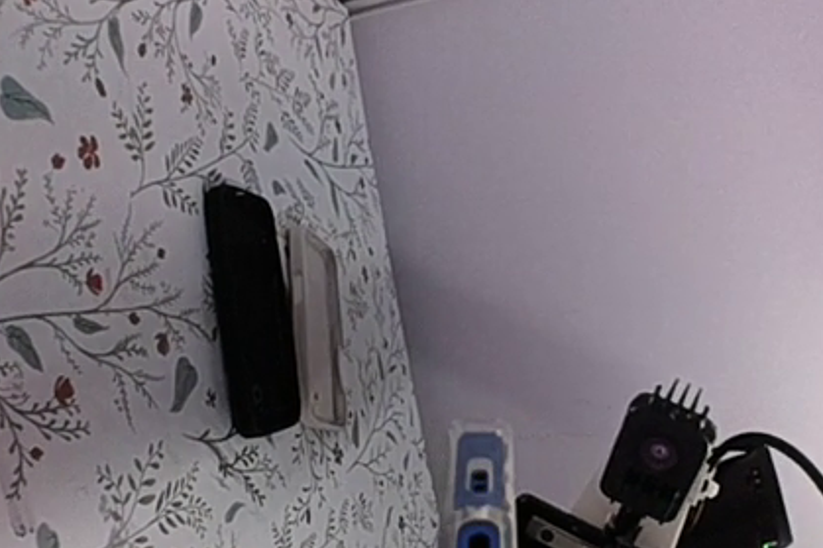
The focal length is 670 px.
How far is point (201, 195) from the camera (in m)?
0.364
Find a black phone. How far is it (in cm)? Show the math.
Position in the image: (244, 248)
Edges: (236, 186), (269, 433)
Span in the image = √((269 - 236)² + (433 - 186)²) = 249 px
Actual span ≈ 15.2 cm
Distance from the camera = focal length × actual span / span in the image = 670 × 15.2 / 249 = 40.9 cm
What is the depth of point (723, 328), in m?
0.766
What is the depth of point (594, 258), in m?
0.774
